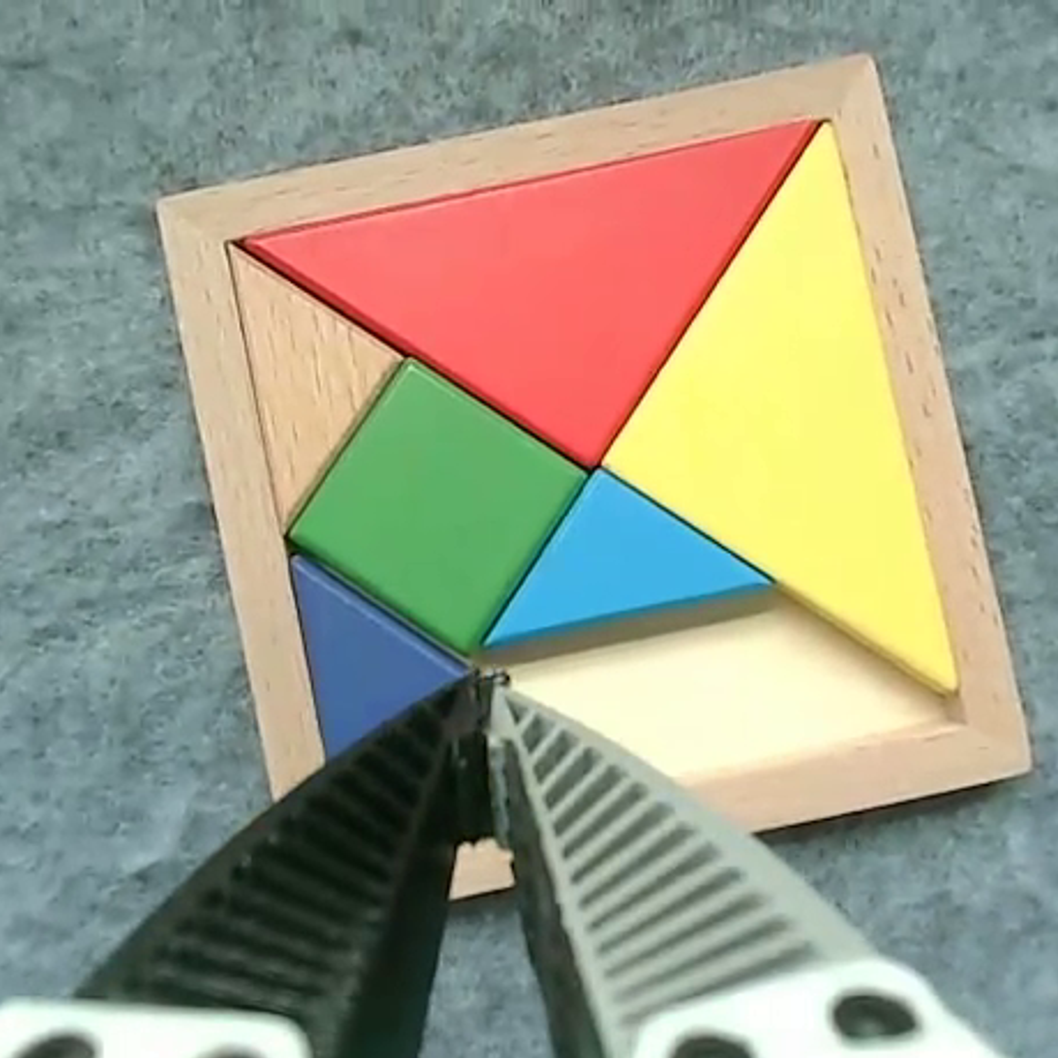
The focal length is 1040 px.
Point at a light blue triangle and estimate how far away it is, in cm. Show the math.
Position in the image: (616, 563)
Opposite edges: (596, 474), (626, 611)
Apparent span = sqrt((626 - 596)**2 + (611 - 474)**2) = 140 px
Real span ~ 2.3 cm
Distance = focal length * real span / apparent span = 1040 * 2.3 / 140 = 17.1 cm
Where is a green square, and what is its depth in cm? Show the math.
Position in the image: (436, 503)
Opposite edges: (376, 598), (497, 415)
Apparent span = sqrt((497 - 376)**2 + (598 - 415)**2) = 219 px
Real span ~ 3.5 cm
Distance = focal length * real span / apparent span = 1040 * 3.5 / 219 = 16.6 cm
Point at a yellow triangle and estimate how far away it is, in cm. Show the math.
Position in the image: (803, 416)
Opposite edges: (613, 471), (894, 408)
Apparent span = sqrt((894 - 613)**2 + (471 - 408)**2) = 288 px
Real span ~ 4.7 cm
Distance = focal length * real span / apparent span = 1040 * 4.7 / 288 = 17.0 cm
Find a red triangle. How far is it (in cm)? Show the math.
Position in the image: (547, 263)
Opposite edges: (525, 180), (584, 464)
Apparent span = sqrt((584 - 525)**2 + (464 - 180)**2) = 290 px
Real span ~ 4.8 cm
Distance = focal length * real span / apparent span = 1040 * 4.8 / 290 = 17.2 cm
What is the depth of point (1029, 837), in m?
0.17
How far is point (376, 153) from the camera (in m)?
0.18
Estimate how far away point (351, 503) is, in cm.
16.8
